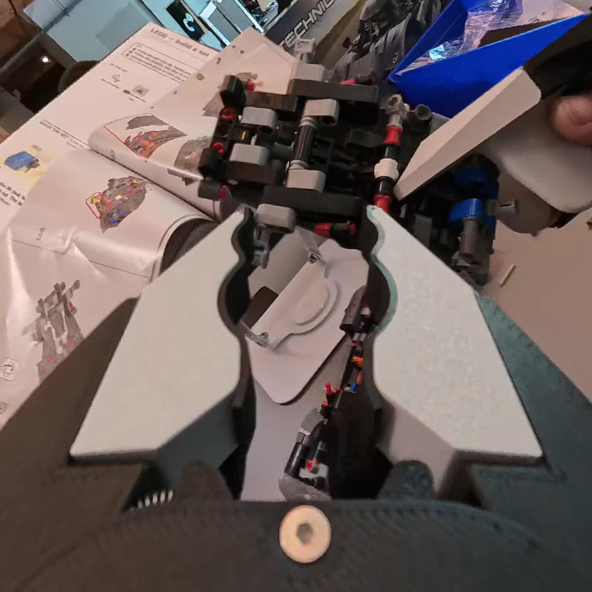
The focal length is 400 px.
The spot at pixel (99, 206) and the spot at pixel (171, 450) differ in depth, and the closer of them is the spot at pixel (171, 450).
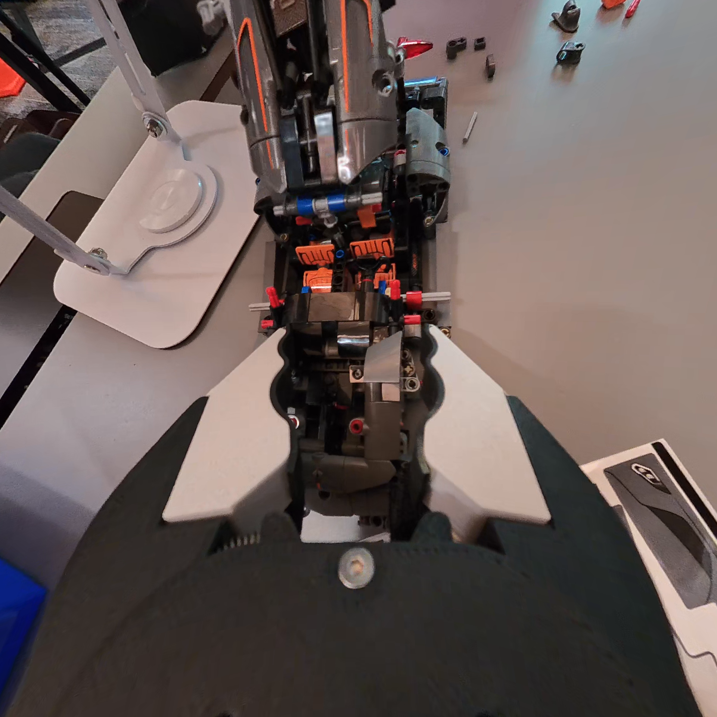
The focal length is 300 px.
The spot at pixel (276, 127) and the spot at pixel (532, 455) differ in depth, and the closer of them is the spot at pixel (532, 455).
